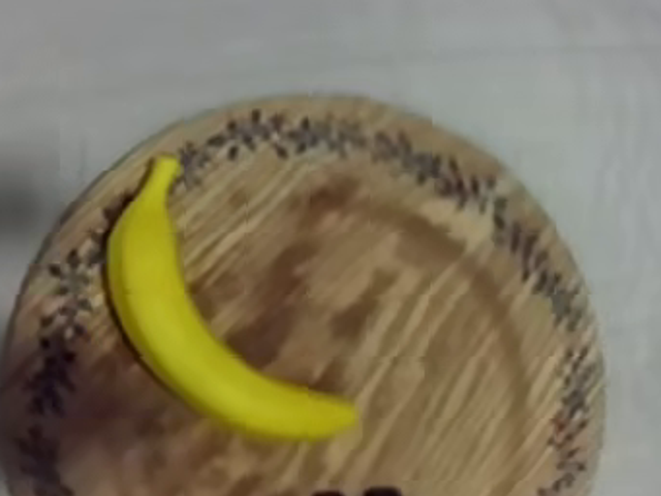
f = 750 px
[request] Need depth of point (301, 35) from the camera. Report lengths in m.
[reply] 0.379 m
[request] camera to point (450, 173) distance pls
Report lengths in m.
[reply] 0.388 m
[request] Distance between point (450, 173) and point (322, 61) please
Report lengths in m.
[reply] 0.088 m
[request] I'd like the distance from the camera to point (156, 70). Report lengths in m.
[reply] 0.354 m
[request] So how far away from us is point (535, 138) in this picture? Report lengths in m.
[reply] 0.413 m
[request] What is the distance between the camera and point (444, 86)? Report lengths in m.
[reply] 0.403 m
